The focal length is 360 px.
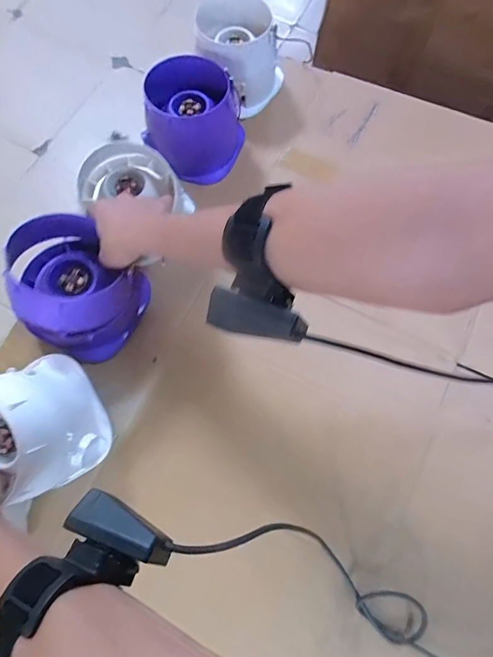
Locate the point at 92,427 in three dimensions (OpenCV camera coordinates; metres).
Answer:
(-0.163, 0.105, 0.386)

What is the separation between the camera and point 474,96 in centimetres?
83.2

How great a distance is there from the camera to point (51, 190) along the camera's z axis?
1.206m

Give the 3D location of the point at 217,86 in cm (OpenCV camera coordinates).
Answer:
(-4.0, -33.2, 49.9)

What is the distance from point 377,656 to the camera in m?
0.401

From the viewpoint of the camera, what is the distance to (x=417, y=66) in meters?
0.803

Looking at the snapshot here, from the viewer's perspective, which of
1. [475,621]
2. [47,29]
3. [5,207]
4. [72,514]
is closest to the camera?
[72,514]

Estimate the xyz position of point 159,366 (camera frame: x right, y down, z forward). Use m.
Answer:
(-0.113, 0.049, 0.469)

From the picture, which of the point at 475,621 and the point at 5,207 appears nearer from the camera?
the point at 475,621

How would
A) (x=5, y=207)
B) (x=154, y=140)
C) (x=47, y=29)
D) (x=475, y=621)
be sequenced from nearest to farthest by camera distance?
(x=475, y=621), (x=154, y=140), (x=5, y=207), (x=47, y=29)

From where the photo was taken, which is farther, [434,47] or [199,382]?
[434,47]

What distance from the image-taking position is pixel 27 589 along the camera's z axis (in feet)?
0.668

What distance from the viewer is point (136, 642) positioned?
177 mm

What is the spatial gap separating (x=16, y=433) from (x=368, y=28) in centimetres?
95.9

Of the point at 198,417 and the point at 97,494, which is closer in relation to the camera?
the point at 97,494

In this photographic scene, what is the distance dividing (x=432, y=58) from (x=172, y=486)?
3.157 feet

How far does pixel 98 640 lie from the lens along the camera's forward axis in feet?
0.579

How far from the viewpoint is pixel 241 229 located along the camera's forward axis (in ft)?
0.779

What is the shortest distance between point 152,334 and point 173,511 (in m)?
0.213

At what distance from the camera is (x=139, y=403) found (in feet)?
1.491

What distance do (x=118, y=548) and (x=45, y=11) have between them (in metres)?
1.954

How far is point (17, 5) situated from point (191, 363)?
5.677 feet
